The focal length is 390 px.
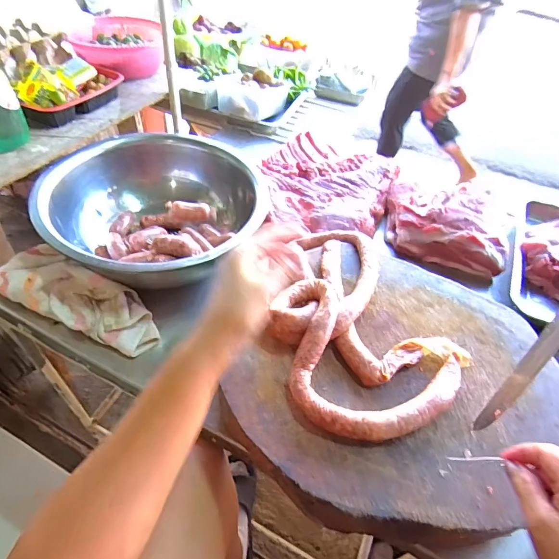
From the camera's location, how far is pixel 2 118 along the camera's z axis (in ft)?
2.067

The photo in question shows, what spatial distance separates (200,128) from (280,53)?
48.8 cm

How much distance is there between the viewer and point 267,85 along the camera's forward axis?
44.12 inches

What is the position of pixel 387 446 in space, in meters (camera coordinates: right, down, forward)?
(0.120, 0.185, 0.425)

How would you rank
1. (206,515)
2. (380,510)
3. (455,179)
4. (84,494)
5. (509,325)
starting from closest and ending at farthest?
(84,494) → (380,510) → (206,515) → (509,325) → (455,179)

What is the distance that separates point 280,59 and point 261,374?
1225 millimetres

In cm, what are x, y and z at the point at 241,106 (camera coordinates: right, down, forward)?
(-10.3, -46.5, 103.2)

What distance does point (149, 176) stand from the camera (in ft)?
2.399

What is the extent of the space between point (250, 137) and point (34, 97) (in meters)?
0.542

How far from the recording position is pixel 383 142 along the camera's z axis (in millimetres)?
1982

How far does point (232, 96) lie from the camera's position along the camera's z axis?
3.362 ft

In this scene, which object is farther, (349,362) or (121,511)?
(349,362)

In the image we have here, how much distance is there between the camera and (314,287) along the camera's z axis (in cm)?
51.4

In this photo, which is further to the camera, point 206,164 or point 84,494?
point 206,164

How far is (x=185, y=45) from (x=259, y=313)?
3.758ft

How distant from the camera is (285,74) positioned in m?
1.219

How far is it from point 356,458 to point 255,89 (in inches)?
38.79

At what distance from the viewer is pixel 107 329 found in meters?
0.580

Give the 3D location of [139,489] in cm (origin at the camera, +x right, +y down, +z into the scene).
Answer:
(-10.7, 16.0, 29.5)

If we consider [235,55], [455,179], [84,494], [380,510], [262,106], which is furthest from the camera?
[455,179]

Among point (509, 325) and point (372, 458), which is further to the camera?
point (509, 325)

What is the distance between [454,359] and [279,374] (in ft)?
0.744

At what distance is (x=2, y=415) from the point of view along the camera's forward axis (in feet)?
3.714
